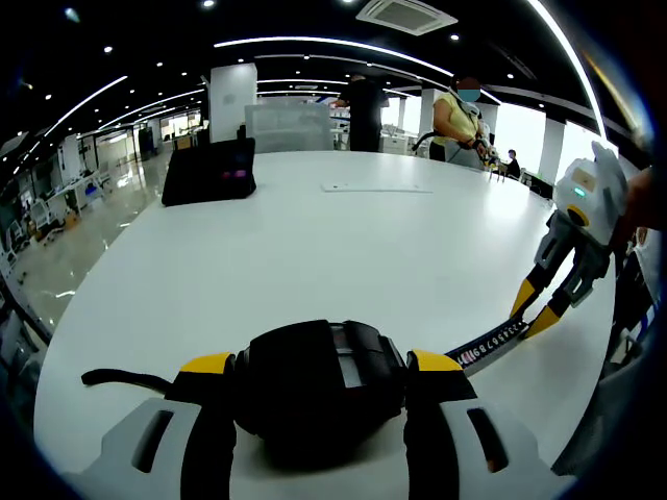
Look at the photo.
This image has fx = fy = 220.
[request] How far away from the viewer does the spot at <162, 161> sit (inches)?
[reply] 150.7
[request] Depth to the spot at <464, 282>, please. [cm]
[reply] 24.5
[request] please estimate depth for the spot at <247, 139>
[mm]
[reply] 439
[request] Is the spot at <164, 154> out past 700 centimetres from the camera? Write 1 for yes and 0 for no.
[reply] 0
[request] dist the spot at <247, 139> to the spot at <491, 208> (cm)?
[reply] 69.6
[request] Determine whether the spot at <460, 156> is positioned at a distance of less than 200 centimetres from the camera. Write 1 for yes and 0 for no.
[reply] 1
